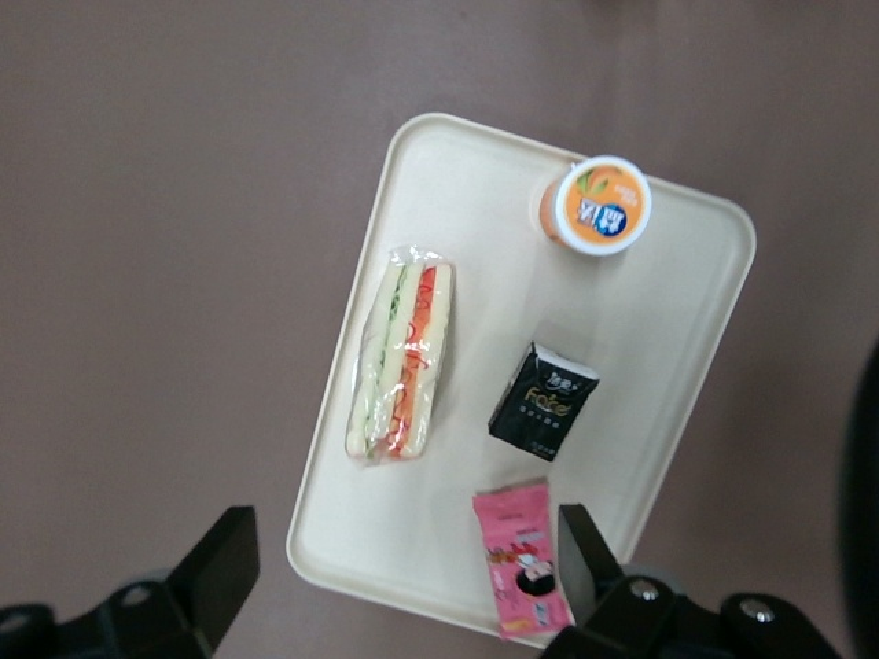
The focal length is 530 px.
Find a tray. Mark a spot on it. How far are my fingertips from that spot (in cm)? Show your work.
Where the fingertips would meet: at (412, 512), depth ≈ 15.5 cm
Tray: at (386, 534), depth ≈ 42.2 cm
Ahead = object depth - fingertip depth = 42.2 - 15.5 = 26.7 cm
Right of the fingertips ≈ -3.7 cm
Down from the fingertips ≈ 11.0 cm
Distance = √(ahead² + right² + down²) = √(26.7² + (-3.7)² + 11.0²) = 29.1 cm
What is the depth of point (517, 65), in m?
0.356
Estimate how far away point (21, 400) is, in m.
0.416
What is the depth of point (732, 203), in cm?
36.3
